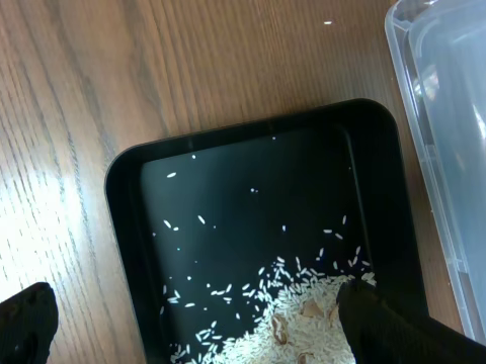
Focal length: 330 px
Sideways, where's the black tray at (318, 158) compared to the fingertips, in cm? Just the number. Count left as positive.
-9.0
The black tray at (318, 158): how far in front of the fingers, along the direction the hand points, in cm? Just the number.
15.5
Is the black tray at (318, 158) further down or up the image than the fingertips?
up
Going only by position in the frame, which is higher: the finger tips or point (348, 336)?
the finger tips
